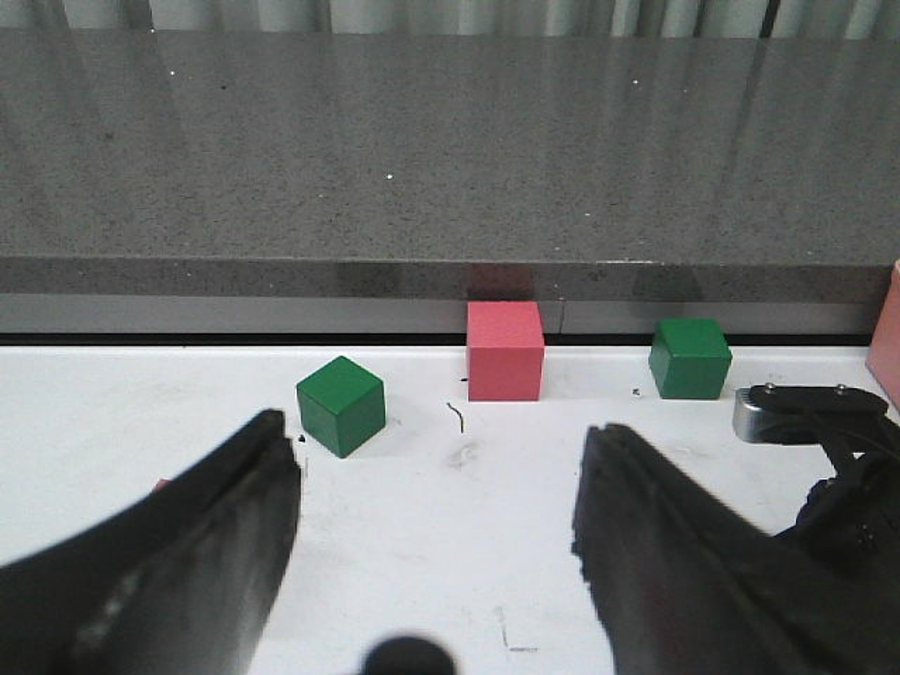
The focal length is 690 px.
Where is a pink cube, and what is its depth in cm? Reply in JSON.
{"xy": [504, 343], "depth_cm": 54.0}
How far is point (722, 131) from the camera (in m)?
0.783
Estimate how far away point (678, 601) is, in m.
0.083
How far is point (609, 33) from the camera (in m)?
1.088
